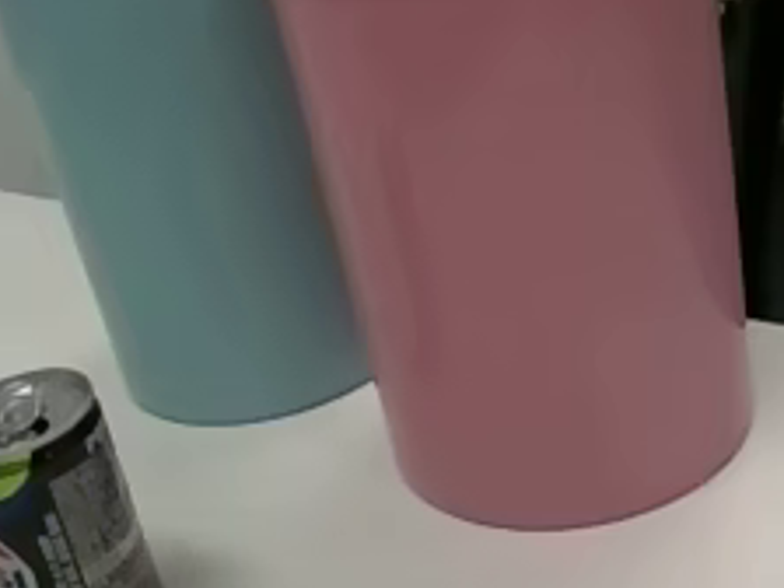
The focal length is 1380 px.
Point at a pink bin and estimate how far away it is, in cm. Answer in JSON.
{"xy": [516, 120], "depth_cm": 43.8}
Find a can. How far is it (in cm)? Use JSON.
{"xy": [40, 477], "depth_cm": 43.5}
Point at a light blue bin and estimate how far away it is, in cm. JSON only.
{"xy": [155, 68], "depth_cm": 54.5}
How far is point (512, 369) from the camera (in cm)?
48.2
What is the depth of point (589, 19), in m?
0.426
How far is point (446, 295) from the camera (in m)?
0.477
